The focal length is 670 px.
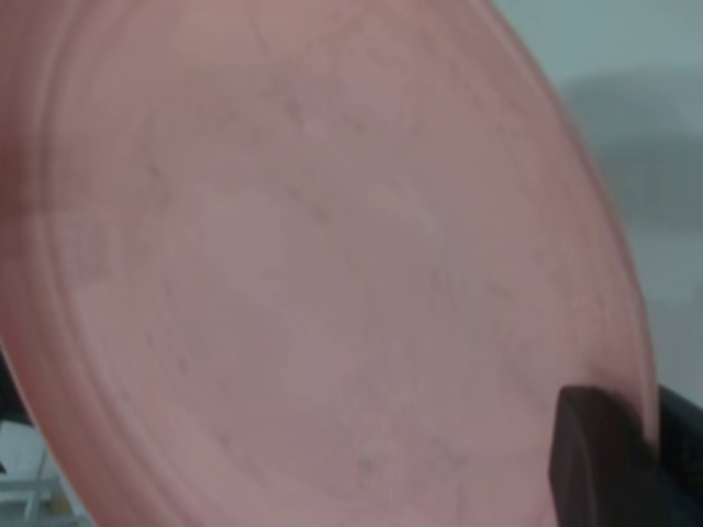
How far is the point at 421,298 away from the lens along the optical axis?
15.7 cm

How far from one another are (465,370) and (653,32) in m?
0.14

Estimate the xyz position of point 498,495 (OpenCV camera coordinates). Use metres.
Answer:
(0.034, 0.051, 0.152)

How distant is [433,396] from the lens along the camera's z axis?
16.0cm

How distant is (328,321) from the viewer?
0.577 ft

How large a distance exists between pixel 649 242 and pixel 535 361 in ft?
0.31

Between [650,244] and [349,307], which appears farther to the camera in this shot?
[650,244]

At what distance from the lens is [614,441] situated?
10.2cm

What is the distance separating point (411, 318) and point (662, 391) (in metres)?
0.06

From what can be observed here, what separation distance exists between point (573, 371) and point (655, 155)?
11.0 cm

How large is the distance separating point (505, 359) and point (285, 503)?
0.303 ft

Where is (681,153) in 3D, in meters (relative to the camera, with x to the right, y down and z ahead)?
(0.103, -0.036, 0.207)

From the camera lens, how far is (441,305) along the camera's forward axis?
154 mm

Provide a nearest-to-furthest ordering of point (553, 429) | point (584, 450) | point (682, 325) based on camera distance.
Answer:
point (584, 450), point (553, 429), point (682, 325)

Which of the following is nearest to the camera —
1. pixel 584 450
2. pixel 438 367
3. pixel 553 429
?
pixel 584 450

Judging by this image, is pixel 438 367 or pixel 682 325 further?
pixel 682 325

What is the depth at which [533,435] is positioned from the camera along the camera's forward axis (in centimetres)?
14.3

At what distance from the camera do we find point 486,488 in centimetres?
15.4

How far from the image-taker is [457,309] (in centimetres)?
15.1

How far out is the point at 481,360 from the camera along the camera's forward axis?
0.490ft

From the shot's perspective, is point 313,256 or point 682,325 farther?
point 682,325

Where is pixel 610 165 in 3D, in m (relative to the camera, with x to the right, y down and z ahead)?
(0.088, -0.035, 0.225)

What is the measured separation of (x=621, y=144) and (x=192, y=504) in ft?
0.61
